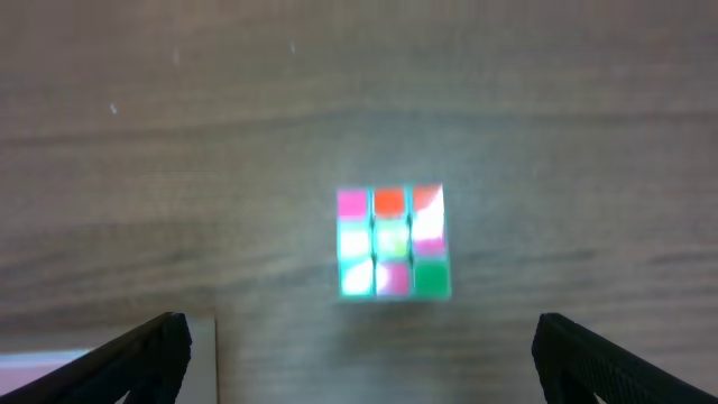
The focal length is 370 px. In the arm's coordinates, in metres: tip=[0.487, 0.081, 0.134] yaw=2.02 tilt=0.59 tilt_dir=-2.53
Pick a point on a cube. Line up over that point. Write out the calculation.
Cube: at (393, 244)
Where the gripper would land: (374, 297)
Offset right in the image: about 0.009 m
Offset up in the image: about 0.027 m
Image right, in the arm's axes = (cos(yaw), sin(yaw)) = (cos(2.02), sin(2.02)) = (-0.434, 0.901)
Image up, in the arm's axes = (-sin(yaw), cos(yaw)) = (-0.901, -0.434)
Move = offset right * image right + offset up * image up = 0.009 * (-0.434, 0.901) + 0.027 * (-0.901, -0.434) = (-0.028, -0.004) m
New position = tip + move = (0.487, 0.081) + (-0.028, -0.004) = (0.459, 0.077) m
Distance to move = sqrt((-0.028)^2 + (-0.004)^2) = 0.028 m
Lined up before the move (within 0.02 m)? 0.028 >= 0.02, so no
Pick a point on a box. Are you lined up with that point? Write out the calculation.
Box: at (203, 365)
Where the gripper would land: (374, 297)
Offset right in the image: about -0.115 m
Offset up in the image: about -0.052 m
Image right, in the arm's axes = (cos(yaw), sin(yaw)) = (cos(2.02), sin(2.02)) = (-0.434, 0.901)
Image up, in the arm's axes = (-sin(yaw), cos(yaw)) = (-0.901, -0.434)
Move = offset right * image right + offset up * image up = -0.115 * (-0.434, 0.901) + (-0.052) * (-0.901, -0.434) = (0.097, -0.081) m
New position = tip + move = (0.487, 0.081) + (0.097, -0.081) = (0.584, 0.000) m
Distance to move = sqrt(0.097^2 + (-0.081)^2) = 0.126 m
Lined up (within 0.02 m)? 0.126 >= 0.02, so no
